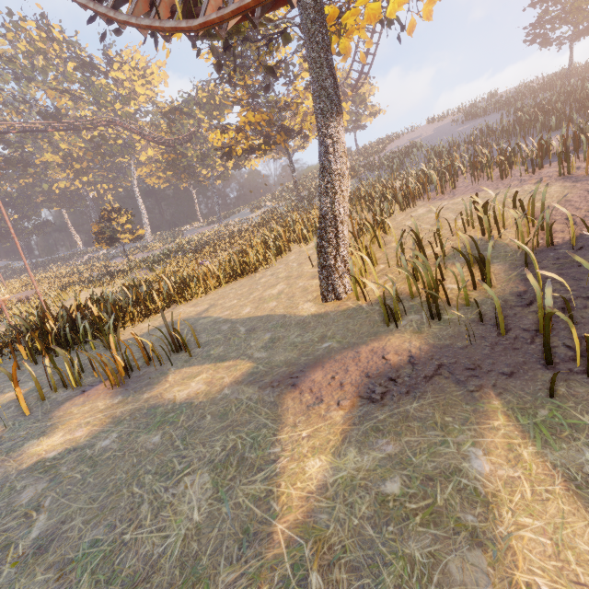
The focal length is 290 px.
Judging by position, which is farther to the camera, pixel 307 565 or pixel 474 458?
pixel 474 458

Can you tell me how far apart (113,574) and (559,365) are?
16.7ft

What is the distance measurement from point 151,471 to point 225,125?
26260mm

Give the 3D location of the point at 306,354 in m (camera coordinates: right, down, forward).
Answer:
(0.23, 1.13, 5.54)

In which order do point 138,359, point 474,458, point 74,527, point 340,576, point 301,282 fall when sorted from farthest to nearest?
point 301,282 > point 138,359 > point 74,527 > point 474,458 > point 340,576

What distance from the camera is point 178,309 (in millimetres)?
11539

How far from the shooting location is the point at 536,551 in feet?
6.87

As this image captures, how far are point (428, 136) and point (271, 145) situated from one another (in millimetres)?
26323

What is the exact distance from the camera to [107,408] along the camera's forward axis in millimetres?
5590

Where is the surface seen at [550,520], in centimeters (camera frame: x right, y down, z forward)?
(195, 172, 224)

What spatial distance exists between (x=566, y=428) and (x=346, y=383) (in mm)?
2425

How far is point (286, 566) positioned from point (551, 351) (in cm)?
387

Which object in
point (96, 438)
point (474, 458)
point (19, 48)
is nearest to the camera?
point (474, 458)

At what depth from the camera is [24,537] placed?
124 inches

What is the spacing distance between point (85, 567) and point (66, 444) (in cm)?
268

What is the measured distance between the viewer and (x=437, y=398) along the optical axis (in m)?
3.63

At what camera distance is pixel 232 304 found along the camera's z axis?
33.1 feet

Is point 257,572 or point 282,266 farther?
point 282,266

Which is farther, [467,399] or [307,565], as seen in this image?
[467,399]

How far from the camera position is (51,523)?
3.26m

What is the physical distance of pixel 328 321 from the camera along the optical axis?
6.52 metres

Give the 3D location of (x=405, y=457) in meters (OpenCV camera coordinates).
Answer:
(1.14, 1.68, 3.03)

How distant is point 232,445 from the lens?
3.80 meters
